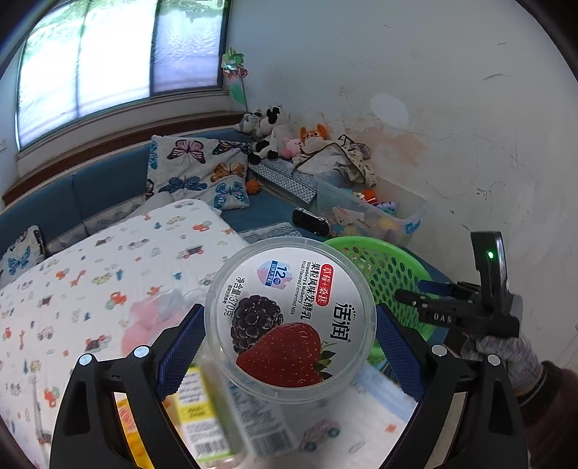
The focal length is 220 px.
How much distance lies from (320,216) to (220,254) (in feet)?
2.132

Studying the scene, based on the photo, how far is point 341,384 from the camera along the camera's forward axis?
0.091 meters

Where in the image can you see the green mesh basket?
(389, 263)

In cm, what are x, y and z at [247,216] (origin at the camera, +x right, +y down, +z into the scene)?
(-20.1, -14.6, 108.4)

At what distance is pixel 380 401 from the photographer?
20.8cm

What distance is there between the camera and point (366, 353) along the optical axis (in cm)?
9.9

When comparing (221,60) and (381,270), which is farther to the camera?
(221,60)

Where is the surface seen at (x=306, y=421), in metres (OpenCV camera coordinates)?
(0.020, 0.198, 0.192)

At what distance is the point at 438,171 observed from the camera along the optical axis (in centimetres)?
72.3

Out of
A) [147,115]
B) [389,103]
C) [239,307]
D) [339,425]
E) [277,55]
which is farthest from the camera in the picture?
[147,115]

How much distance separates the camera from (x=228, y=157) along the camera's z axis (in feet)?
3.836

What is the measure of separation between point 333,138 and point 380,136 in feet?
0.940

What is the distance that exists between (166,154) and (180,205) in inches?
26.12

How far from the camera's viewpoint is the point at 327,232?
36.91 inches

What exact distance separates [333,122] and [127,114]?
157.7cm

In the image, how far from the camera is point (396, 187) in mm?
903

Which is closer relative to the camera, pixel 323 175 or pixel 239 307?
pixel 239 307

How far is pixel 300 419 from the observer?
19.4 centimetres

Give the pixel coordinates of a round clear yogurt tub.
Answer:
(281, 343)
